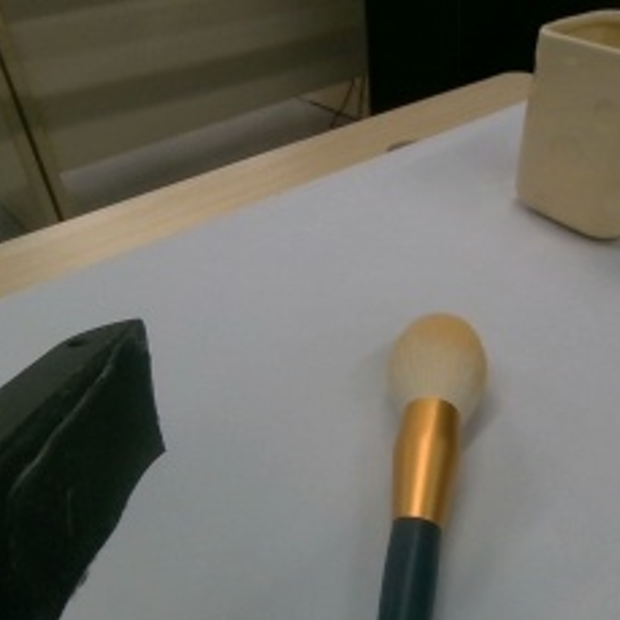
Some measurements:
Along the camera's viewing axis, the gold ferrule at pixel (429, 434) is 21 centimetres out.
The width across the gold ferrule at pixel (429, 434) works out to 2 centimetres.
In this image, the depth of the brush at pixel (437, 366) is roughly 22 centimetres.
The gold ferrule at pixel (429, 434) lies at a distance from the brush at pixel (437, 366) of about 3 centimetres.
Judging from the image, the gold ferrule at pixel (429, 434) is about 4 centimetres long.
